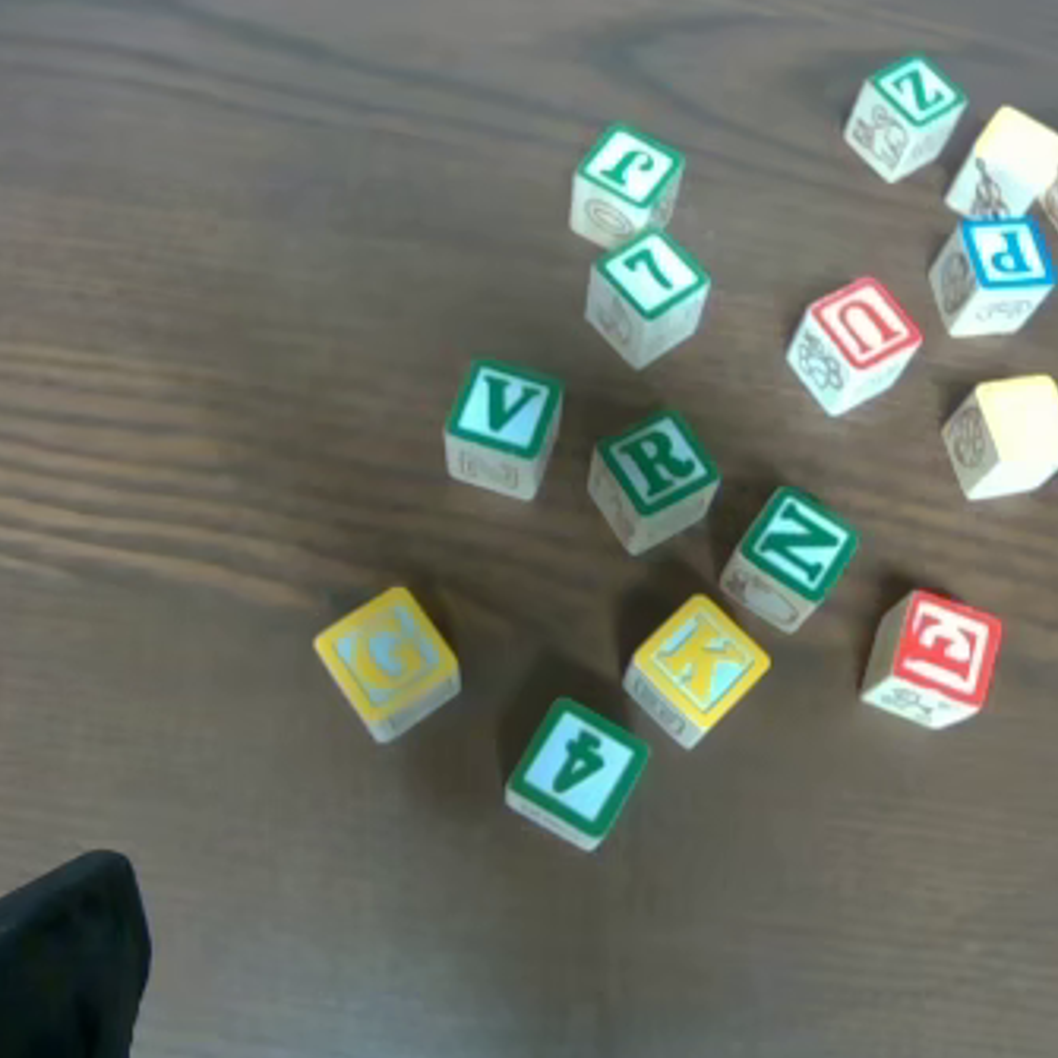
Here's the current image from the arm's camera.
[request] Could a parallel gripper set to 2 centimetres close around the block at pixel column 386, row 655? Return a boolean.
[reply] false
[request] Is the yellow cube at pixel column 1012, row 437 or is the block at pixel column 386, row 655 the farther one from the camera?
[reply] the yellow cube
